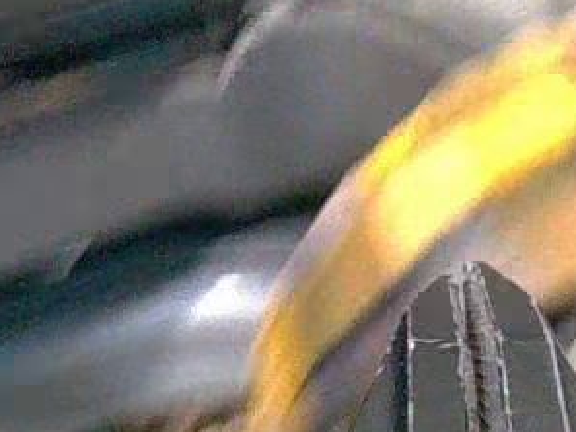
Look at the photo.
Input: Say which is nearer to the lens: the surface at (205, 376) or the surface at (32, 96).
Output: the surface at (32, 96)
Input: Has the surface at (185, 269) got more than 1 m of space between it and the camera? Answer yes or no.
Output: no
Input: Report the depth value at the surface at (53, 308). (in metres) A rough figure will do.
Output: 0.42 m
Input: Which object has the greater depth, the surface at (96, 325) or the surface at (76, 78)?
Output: the surface at (96, 325)
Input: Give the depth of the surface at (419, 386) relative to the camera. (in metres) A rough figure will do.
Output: 0.08 m
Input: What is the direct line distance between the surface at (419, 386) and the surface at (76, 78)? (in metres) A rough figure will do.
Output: 0.32 m
